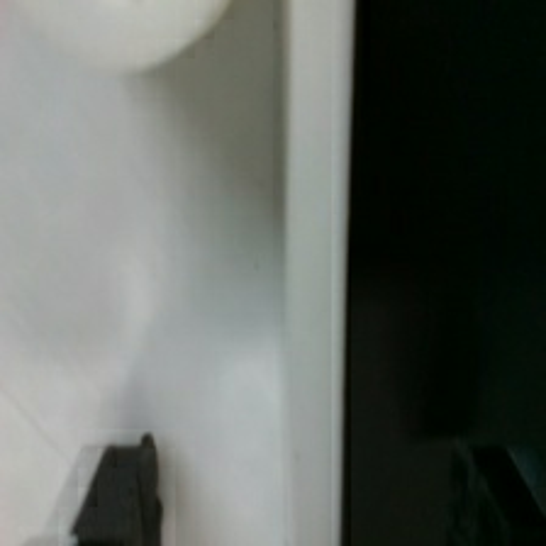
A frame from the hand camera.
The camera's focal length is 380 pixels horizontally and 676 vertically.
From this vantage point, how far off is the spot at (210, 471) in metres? Approximately 0.085 m.
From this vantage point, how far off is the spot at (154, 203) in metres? Approximately 0.072 m.
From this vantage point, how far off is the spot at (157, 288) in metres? Approximately 0.076 m.
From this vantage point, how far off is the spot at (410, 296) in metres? Approximately 0.082 m.
